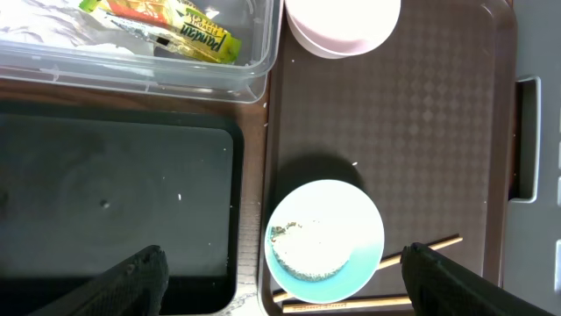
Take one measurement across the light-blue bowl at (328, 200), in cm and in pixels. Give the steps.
Physical size ≈ 11.9 cm
Opposite edges: (265, 241), (383, 241)
Apparent size = 383 - 265 = 118 px
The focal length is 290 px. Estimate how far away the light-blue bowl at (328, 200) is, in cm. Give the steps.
Distance = focal length * physical size / apparent size = 290 * 11.9 / 118 = 29.2 cm
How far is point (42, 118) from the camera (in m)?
0.275
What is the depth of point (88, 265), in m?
0.281
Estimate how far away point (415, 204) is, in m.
0.341
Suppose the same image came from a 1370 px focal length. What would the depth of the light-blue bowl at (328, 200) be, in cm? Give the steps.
Distance = focal length * physical size / apparent size = 1370 * 11.9 / 118 = 138.2 cm
